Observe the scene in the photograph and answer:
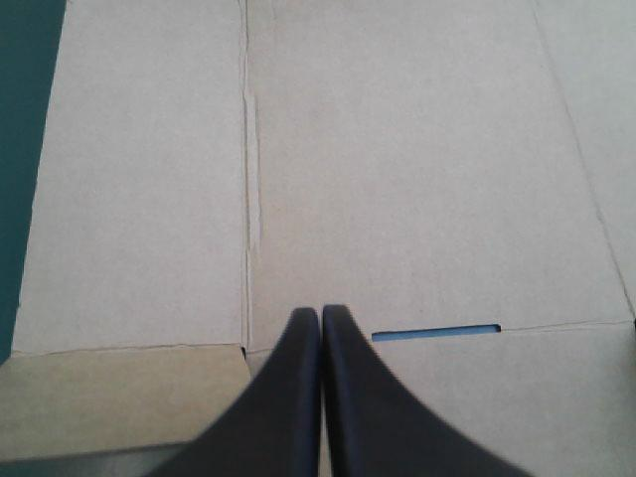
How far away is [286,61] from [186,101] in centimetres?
6.0

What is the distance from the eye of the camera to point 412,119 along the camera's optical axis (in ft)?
0.864

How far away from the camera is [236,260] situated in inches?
9.31

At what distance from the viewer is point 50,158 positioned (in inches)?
10.10

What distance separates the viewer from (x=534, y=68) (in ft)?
0.900

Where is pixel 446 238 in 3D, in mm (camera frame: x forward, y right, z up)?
(240, 65, -12)

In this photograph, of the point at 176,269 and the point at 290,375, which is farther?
the point at 176,269

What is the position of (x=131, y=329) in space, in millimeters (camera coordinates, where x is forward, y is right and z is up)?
(226, -83, -53)

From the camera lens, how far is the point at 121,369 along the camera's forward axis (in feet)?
0.693

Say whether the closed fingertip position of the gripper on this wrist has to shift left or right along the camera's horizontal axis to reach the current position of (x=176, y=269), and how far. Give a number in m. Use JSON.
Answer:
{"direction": "left", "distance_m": 0.067}

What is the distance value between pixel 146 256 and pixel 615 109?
255 millimetres

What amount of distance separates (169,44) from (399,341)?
0.671ft

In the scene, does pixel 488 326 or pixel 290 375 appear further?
pixel 488 326

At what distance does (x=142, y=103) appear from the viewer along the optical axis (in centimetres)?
26.7

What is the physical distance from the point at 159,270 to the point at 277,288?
0.057 m

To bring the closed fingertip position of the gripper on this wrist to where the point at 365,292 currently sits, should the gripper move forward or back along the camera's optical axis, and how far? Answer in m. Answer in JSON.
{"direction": "forward", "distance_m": 0.111}

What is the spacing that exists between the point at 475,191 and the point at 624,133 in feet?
0.286

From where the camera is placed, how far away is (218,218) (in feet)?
0.802

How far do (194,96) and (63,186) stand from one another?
0.081m

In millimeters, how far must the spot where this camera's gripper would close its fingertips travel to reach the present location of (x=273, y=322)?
110

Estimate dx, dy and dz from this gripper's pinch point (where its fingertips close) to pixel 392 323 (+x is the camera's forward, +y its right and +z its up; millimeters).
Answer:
(106, 34, -19)

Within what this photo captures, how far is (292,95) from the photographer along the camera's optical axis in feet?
0.883

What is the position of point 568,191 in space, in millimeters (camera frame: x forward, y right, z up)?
(249, 128, 11)

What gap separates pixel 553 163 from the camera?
0.254m
